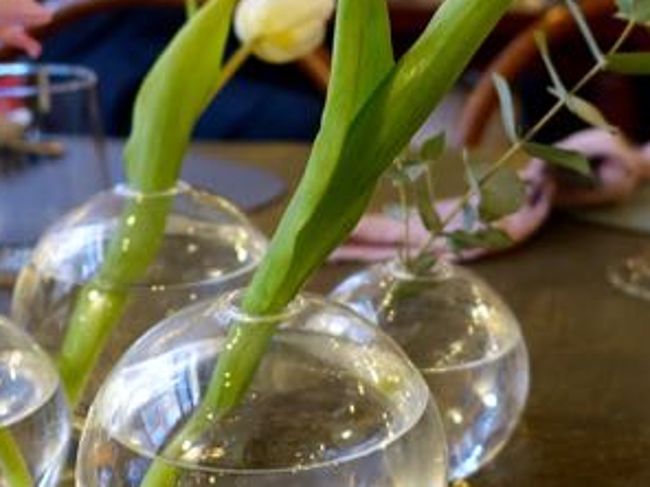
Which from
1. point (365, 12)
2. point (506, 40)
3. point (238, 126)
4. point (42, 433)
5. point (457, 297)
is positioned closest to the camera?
point (365, 12)

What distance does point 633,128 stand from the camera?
1.99 m

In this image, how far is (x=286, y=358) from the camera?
342mm

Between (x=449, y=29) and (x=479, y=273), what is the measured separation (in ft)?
1.27

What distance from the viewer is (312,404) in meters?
0.34

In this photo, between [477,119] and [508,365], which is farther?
[477,119]

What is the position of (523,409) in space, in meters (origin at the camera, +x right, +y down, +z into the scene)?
(0.08, 0.07, 0.51)

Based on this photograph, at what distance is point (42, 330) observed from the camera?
48 centimetres

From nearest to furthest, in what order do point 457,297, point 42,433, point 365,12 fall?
point 365,12, point 42,433, point 457,297

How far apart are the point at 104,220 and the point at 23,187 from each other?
19 cm

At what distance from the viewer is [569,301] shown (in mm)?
644

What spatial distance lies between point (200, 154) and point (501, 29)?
1053 millimetres

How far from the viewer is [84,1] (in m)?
1.18

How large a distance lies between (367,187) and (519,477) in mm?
186

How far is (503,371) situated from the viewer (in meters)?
0.46

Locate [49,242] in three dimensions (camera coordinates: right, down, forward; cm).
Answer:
(-11, 0, 48)

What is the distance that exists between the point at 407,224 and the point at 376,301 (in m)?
0.03

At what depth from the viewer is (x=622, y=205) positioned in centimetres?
80

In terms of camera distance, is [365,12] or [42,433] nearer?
[365,12]

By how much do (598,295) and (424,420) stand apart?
0.32 m

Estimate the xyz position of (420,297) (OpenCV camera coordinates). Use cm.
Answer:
(4, 2, 46)

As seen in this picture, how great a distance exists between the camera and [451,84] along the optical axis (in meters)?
0.31

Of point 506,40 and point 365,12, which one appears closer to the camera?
point 365,12
